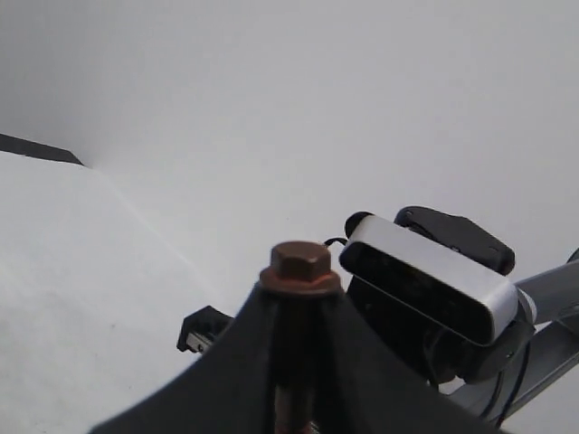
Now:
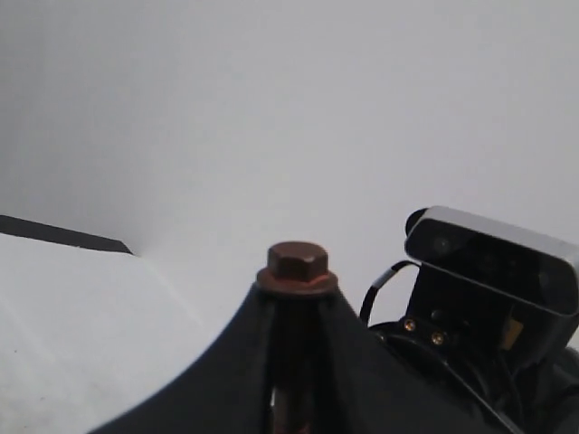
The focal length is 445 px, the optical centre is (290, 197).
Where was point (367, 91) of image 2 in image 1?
[337, 20]
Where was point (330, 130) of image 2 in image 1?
[296, 59]
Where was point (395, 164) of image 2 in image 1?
[360, 100]
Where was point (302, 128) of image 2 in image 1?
[267, 55]
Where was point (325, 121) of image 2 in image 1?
[291, 49]
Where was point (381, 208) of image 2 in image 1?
[342, 144]
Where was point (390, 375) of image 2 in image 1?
on the gripper
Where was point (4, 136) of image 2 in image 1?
out of view
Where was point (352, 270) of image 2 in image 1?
[309, 205]
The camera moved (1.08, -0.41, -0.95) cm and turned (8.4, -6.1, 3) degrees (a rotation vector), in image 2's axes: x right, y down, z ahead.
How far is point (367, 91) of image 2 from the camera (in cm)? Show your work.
In image 1: (337, 20)
Lens distortion: small
Corrected for the turn = (337, 20) rotated by (-8.4, 6.1, -3) degrees = (375, 86)
Parallax in x = 375 − 367 = 8 px, too small to triangulate
Estimated depth ≈ 71.3 cm
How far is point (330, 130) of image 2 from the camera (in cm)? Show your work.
In image 1: (296, 59)
Lens distortion: small
Corrected for the turn = (296, 59) rotated by (-8.4, 6.1, -3) degrees = (337, 126)
Parallax in x = 337 − 330 = 7 px, too small to triangulate
Estimated depth ≈ 73.9 cm
